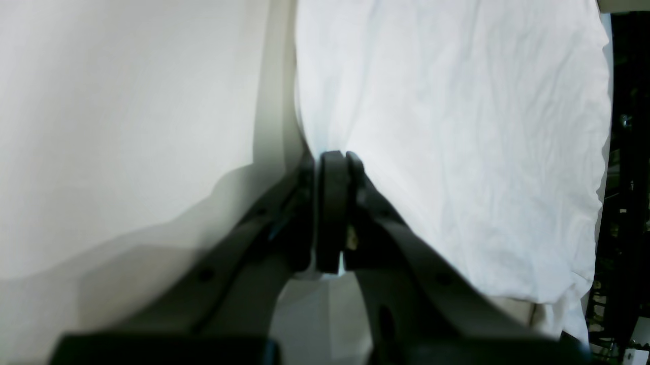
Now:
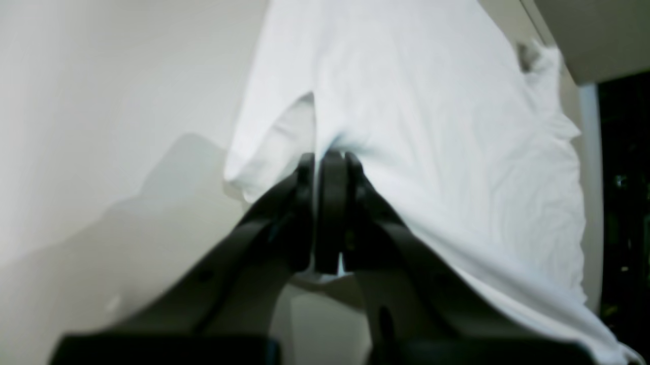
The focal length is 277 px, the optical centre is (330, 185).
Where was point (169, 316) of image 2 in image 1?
on the gripper
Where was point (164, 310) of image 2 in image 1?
on the gripper
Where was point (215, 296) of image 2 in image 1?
on the gripper
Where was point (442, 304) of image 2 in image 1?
on the gripper
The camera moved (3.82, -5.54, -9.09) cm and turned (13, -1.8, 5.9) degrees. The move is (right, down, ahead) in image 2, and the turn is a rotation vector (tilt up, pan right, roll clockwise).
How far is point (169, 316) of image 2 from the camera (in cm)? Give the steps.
In image 1: it moves with the camera, so can't triangulate
Depth ~ 5.2 cm
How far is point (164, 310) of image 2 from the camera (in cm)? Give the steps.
In image 1: it moves with the camera, so can't triangulate
Depth ~ 5.3 cm
